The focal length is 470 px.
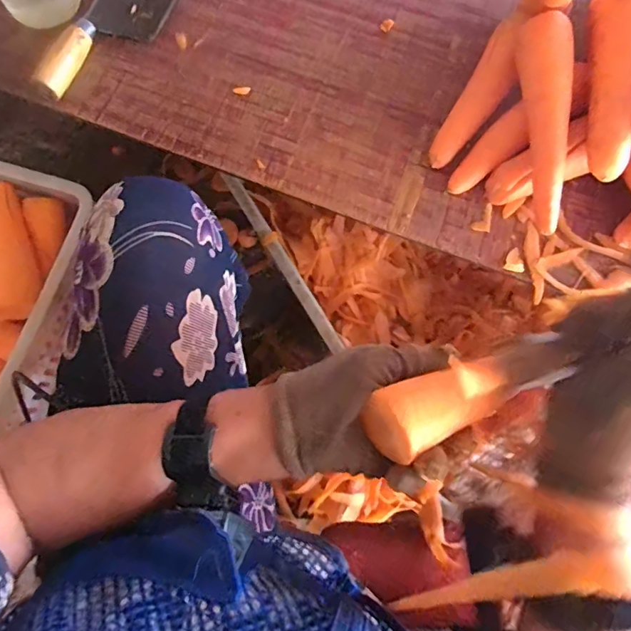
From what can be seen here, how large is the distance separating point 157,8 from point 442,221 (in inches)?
15.91

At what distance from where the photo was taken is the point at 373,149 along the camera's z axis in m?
0.475

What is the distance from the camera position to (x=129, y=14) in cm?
49.5

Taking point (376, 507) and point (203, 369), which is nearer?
point (203, 369)

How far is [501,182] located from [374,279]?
0.260m

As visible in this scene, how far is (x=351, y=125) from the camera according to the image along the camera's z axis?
1.576ft

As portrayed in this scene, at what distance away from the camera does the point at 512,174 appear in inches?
17.23

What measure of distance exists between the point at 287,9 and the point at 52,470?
515 millimetres

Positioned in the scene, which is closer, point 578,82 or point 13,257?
point 578,82

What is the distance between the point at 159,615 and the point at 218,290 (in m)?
0.223

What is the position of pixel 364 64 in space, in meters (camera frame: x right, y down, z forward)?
(0.055, -0.282, 0.496)

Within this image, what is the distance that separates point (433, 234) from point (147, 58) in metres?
0.368

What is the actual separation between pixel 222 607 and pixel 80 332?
0.703 feet

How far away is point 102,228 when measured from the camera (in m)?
0.361

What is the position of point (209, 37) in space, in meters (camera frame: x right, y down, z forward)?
(-0.120, -0.316, 0.499)

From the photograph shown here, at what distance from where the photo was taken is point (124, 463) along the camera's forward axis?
314 mm

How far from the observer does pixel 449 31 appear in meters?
0.504

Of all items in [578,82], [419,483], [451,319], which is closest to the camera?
[419,483]

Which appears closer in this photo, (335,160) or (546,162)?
(546,162)

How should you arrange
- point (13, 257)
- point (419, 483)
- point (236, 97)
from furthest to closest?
point (13, 257) > point (236, 97) > point (419, 483)

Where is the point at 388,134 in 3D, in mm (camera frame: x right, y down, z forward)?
(78, -192, 477)

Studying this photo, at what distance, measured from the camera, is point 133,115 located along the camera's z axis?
0.482 metres

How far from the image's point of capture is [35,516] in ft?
1.011
